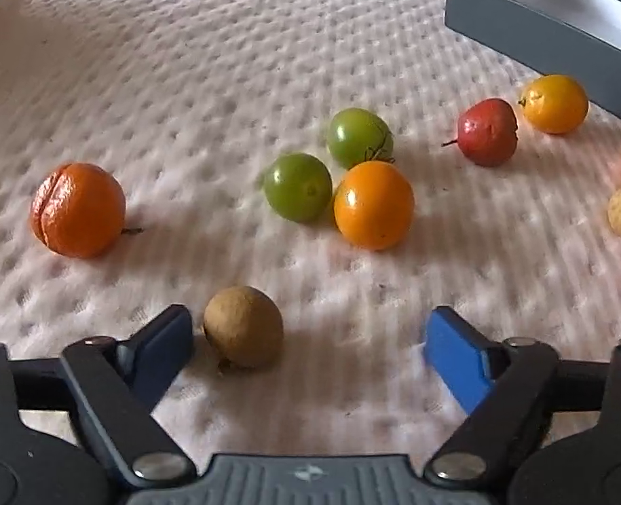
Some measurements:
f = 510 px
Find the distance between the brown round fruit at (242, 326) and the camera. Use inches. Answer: 5.9 in
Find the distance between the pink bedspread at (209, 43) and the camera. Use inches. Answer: 12.7 in
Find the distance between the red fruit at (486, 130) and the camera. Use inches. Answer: 8.5 in
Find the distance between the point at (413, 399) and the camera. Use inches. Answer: 6.0 in
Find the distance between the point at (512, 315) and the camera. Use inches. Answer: 6.8 in
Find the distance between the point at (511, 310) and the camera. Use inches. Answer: 6.9 in
